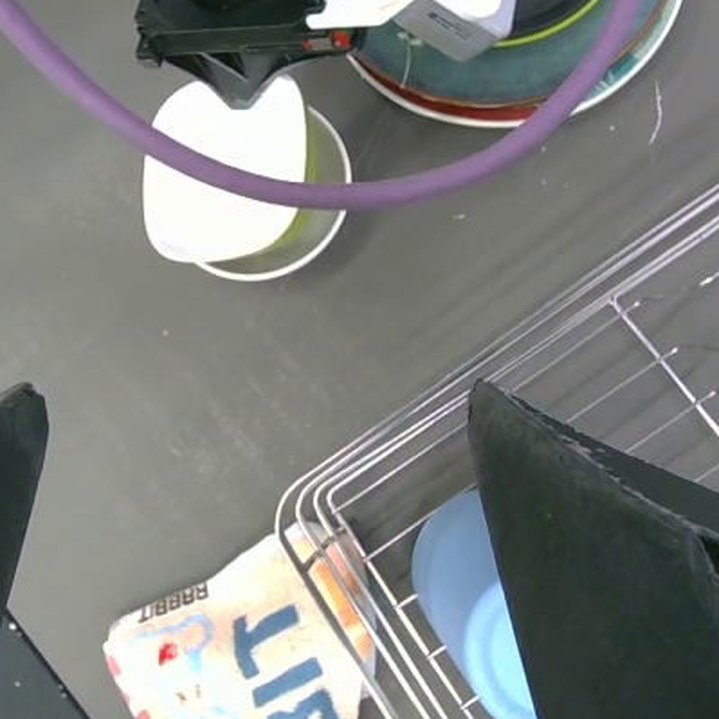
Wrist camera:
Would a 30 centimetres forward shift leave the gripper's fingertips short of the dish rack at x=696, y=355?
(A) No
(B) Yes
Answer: (A)
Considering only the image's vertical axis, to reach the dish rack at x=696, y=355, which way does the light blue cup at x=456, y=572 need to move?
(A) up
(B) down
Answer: (A)
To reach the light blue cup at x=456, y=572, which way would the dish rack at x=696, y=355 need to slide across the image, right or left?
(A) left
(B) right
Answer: (A)
